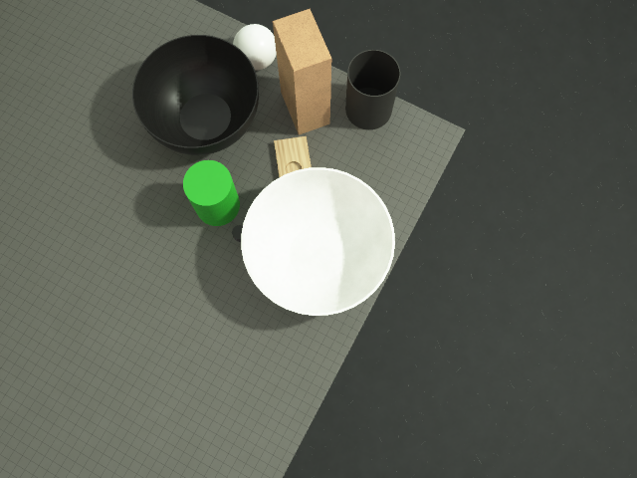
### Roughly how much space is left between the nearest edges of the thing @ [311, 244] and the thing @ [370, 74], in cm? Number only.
10.0

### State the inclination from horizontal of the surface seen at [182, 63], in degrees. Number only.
60

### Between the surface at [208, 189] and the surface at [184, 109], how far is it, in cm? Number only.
18.5

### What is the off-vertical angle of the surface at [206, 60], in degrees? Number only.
31

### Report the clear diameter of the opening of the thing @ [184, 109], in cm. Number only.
16.4

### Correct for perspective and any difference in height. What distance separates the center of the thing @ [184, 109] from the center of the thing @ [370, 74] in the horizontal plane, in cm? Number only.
23.7

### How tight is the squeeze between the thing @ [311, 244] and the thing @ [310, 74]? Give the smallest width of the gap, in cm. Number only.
8.3

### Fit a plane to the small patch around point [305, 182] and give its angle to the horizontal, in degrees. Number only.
69

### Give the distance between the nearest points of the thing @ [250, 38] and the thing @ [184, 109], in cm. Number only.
1.1

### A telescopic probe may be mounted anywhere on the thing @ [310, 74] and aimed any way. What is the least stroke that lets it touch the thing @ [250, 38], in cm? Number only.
3.4

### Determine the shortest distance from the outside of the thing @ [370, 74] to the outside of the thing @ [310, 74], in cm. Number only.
2.7

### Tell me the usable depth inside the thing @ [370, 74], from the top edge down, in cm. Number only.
9.8

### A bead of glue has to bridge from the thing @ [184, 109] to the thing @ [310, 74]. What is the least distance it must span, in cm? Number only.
3.2

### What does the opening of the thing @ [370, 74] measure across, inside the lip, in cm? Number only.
6.6

